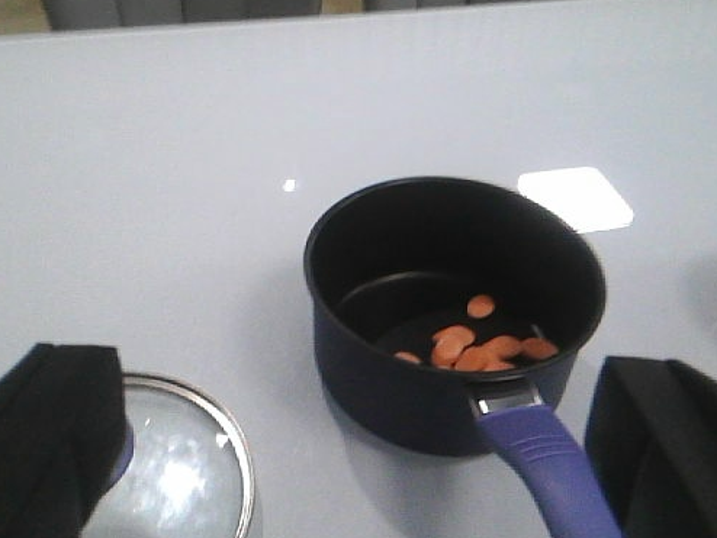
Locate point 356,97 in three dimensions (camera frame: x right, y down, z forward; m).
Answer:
(-0.002, -0.173, 0.717)

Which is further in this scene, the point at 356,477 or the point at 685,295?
the point at 685,295

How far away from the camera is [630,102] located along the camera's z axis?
2.401 ft

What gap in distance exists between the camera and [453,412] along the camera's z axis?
0.37 m

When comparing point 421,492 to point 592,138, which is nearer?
point 421,492

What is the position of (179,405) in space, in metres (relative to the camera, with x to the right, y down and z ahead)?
(-0.107, 0.082, 0.433)

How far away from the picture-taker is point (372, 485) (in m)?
0.40

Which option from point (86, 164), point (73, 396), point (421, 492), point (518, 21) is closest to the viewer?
point (73, 396)

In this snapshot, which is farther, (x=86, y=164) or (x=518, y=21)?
(x=518, y=21)

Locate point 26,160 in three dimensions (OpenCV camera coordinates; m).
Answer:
(-0.283, -0.093, 0.611)

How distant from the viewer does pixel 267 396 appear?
440mm

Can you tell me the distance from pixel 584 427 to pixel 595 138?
345 millimetres

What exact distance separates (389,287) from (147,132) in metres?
0.29

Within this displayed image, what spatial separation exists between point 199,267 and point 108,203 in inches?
4.39

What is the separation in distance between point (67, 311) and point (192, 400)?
0.402 feet

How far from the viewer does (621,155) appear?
0.66 meters

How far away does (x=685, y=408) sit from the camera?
93mm

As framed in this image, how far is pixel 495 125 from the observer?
0.69 metres

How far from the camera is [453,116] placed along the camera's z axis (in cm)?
69.7

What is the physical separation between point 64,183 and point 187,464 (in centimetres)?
29.6

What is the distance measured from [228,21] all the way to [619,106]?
29.81 inches

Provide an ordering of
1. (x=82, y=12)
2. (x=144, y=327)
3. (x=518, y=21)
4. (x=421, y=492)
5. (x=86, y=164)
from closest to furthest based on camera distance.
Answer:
(x=421, y=492)
(x=144, y=327)
(x=86, y=164)
(x=518, y=21)
(x=82, y=12)

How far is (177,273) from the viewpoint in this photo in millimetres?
516
